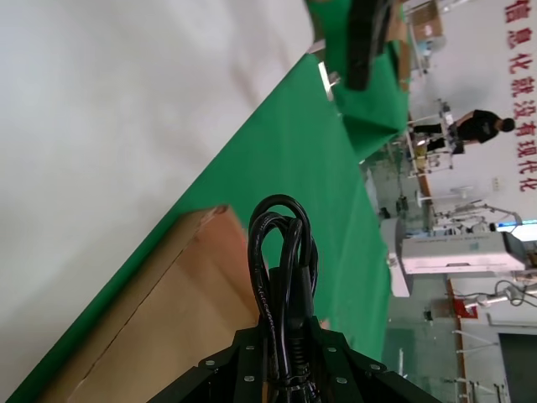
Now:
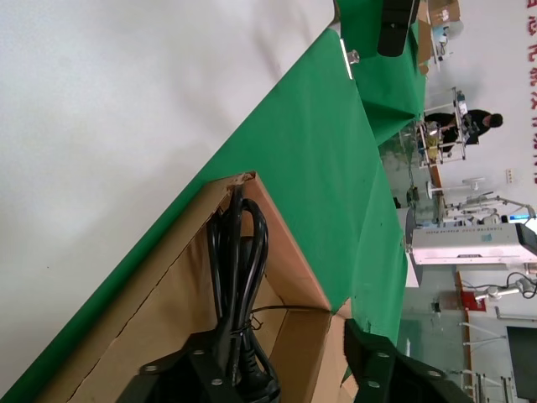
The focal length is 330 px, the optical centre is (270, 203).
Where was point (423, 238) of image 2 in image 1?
[412, 248]
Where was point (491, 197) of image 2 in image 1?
[479, 205]
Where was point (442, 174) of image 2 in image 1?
[431, 183]
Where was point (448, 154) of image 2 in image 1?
[436, 163]
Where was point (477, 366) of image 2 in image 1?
[470, 374]
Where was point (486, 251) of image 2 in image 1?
[474, 260]
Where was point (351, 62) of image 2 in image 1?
[331, 83]
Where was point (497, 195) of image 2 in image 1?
[485, 203]
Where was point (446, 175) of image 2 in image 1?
[435, 184]
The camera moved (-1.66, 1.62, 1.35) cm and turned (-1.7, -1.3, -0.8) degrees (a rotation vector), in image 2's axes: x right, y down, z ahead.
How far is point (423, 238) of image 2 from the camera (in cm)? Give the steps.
Match in image 1: (412, 248)
Lens distortion: small
With the camera's turn undone = (412, 248) rotated by (1.7, 1.3, 0.8) degrees = (420, 241)
Shift in x = 420 − 423 = -3 px, too small to triangulate
Depth by eye ≈ 284.3 cm
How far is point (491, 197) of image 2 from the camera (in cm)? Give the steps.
Match in image 1: (479, 205)
Lens distortion: small
With the camera's turn undone = (479, 205) rotated by (1.7, 1.3, 0.8) degrees = (490, 198)
Shift in x = 490 − 491 = -1 px, too small to triangulate
Depth by eye ≈ 514.7 cm
